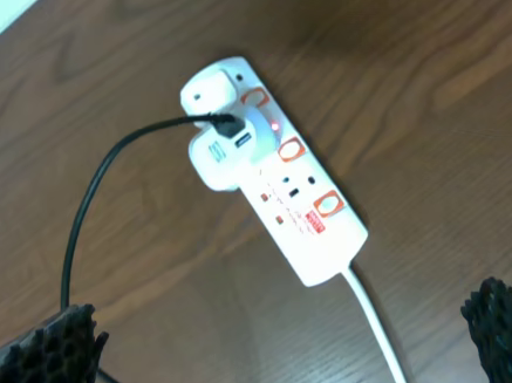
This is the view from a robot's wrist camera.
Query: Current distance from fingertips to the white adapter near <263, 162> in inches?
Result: approximately 8.8 in
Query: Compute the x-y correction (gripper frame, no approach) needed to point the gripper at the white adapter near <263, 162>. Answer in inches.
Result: 0.2 in left, then 1.5 in down
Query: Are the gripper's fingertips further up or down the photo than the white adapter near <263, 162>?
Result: down
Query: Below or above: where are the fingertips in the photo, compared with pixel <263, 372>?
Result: above
